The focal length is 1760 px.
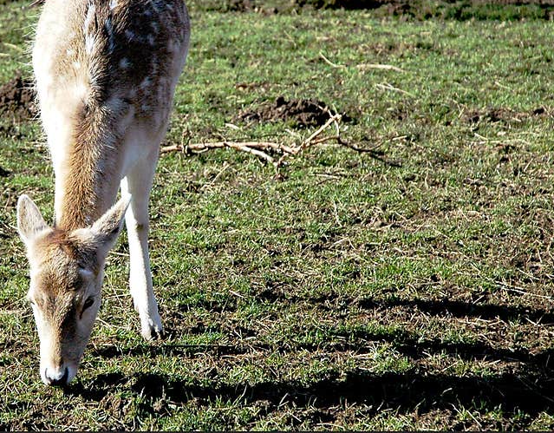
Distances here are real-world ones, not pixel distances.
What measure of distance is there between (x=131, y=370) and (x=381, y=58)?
10.6 m

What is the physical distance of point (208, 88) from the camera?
18.6m

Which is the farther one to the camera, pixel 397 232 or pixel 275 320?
pixel 397 232

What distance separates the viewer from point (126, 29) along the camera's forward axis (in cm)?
1094

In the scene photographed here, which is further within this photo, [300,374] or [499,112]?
[499,112]

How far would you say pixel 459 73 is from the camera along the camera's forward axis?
1938cm

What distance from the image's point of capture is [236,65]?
19.9 metres

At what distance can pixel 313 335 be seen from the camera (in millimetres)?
10871

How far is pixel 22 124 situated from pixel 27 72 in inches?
83.1

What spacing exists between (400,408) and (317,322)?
173 centimetres

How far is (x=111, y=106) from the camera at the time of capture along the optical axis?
9.97 metres

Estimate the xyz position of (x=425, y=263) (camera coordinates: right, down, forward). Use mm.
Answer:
(1052, 332, 12501)

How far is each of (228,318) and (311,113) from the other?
6178mm

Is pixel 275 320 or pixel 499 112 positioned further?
pixel 499 112

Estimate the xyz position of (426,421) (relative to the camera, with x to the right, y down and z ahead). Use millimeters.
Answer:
(794, 1083, 9338)

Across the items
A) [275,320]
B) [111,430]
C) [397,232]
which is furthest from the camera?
[397,232]

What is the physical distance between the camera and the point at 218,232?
1327 centimetres

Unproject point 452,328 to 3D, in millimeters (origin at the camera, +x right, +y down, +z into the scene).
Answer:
(1101, 699, 11022)

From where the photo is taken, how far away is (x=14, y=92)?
17648mm

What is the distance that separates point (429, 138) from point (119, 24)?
600 cm

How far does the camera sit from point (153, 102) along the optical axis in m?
10.8

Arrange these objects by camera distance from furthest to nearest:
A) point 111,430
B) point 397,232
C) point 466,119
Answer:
1. point 466,119
2. point 397,232
3. point 111,430

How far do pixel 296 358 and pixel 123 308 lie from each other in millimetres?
1550
